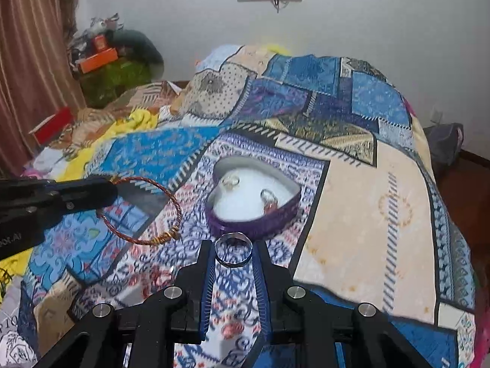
To grasp the purple heart-shaped box, the gripper must open about 9.2 centimeters.
The segment joining the patterned bedspread seen at (372, 233) and the purple heart-shaped box seen at (269, 223) has a length of 12.2 centimeters.
